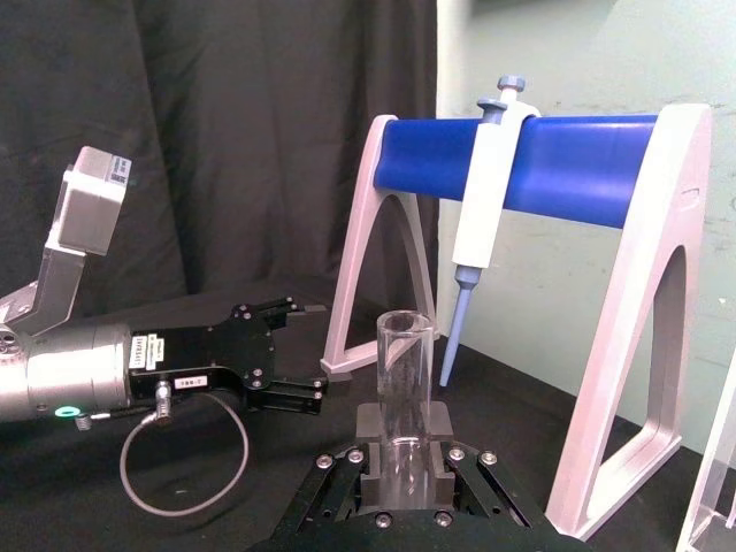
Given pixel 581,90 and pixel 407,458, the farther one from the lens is pixel 581,90.
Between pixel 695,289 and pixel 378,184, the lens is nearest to pixel 695,289.
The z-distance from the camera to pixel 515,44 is 72.9 cm.
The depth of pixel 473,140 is 37.0 cm.
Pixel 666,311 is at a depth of 31.9 cm.
